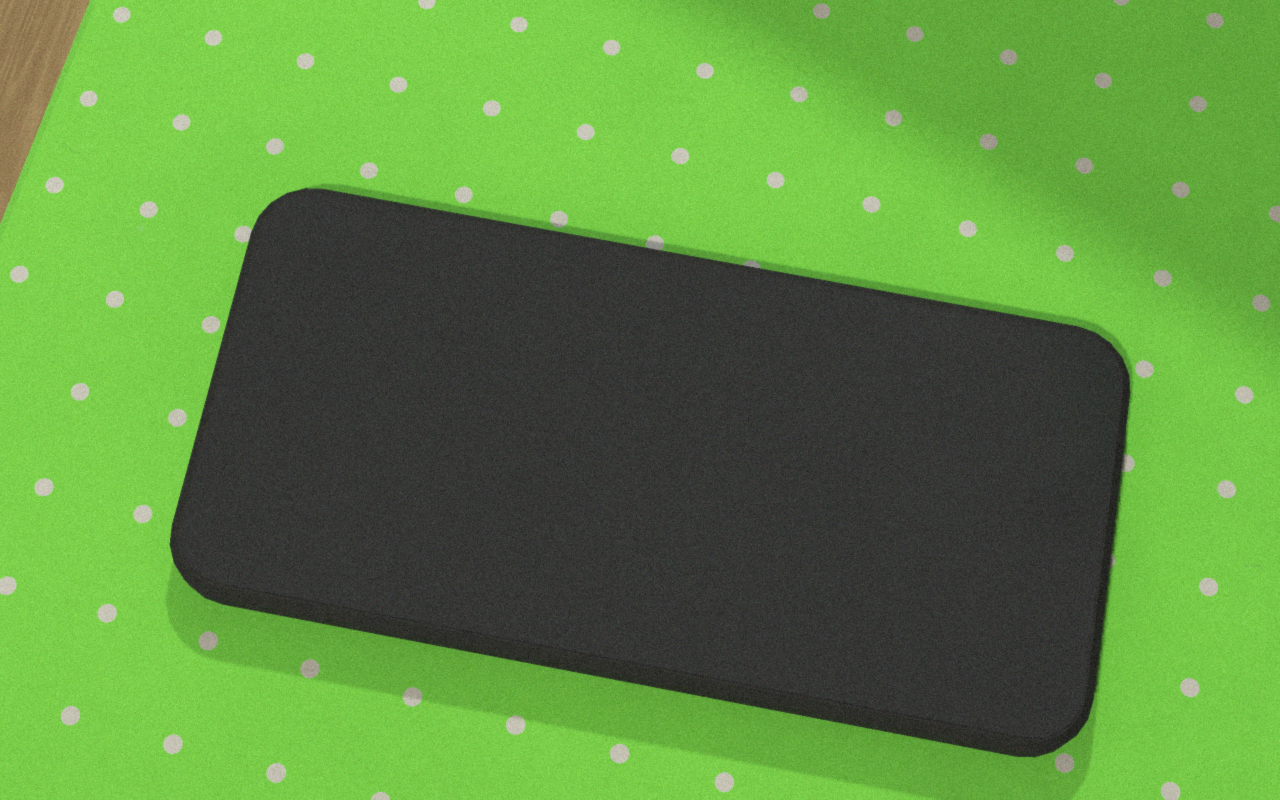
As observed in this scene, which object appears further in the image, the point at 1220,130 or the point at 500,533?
the point at 1220,130

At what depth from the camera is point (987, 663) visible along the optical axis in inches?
12.00

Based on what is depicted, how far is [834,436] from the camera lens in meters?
0.315

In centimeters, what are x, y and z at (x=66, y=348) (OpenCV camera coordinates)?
(-9.3, -0.8, 32.7)

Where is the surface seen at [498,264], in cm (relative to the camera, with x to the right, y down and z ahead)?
(-2.3, -2.2, 32.4)

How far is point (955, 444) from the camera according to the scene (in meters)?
0.315

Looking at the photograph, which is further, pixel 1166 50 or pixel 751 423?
pixel 1166 50

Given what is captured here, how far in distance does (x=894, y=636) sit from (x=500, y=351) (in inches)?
3.00

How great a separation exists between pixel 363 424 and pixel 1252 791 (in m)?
0.148

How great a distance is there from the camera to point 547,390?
317mm

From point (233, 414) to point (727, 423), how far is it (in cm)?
7.8

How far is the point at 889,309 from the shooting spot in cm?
32.2

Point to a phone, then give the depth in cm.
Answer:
[661, 471], 31.3 cm

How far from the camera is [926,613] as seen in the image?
1.007 feet

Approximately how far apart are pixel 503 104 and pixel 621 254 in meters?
0.038

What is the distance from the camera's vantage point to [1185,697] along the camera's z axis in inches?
12.28

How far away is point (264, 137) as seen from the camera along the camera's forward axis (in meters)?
0.339

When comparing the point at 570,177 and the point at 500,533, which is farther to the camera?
the point at 570,177
